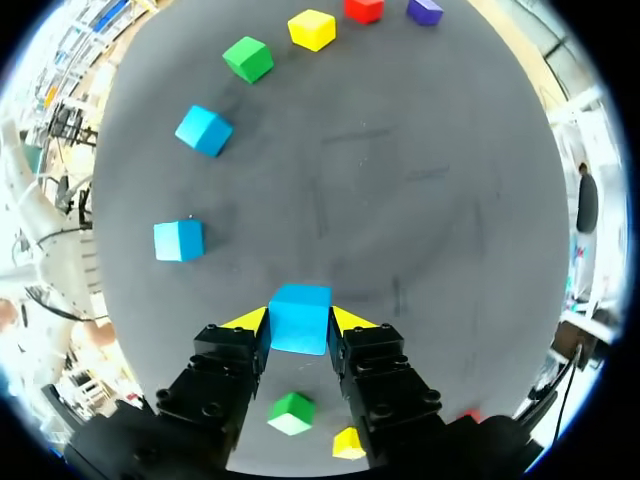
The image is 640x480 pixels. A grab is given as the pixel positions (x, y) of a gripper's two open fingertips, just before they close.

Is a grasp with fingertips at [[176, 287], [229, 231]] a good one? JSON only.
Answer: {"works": false, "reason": "slips"}

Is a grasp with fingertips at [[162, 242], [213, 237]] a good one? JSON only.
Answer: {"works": true}

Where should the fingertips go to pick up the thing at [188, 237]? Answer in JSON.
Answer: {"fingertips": [[162, 263], [213, 207]]}

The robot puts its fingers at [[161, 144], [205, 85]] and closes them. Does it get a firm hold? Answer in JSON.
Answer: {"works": false, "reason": "misses"}

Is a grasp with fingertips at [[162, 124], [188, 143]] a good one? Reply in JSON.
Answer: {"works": false, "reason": "finger_hits_object"}

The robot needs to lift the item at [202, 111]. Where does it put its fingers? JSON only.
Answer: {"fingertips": [[206, 183], [213, 96]]}

